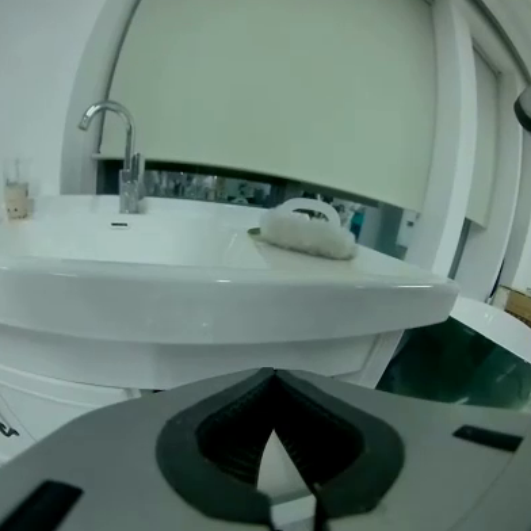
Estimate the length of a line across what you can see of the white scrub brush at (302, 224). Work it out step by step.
True size ≈ 16.7 cm
Edges: (264, 214), (354, 238)
Apparent size = √((354 - 264)² + (238 - 214)²) = 93 px
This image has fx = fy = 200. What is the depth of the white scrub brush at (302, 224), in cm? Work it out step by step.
Depth = focal length × true size / apparent size = 200 × 16.7 / 93 = 35.9 cm
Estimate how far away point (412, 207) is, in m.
0.968
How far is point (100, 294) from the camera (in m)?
0.102
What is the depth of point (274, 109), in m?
0.652
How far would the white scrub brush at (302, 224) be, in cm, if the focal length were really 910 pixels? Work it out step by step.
Depth = focal length × true size / apparent size = 910 × 16.7 / 93 = 163.4 cm
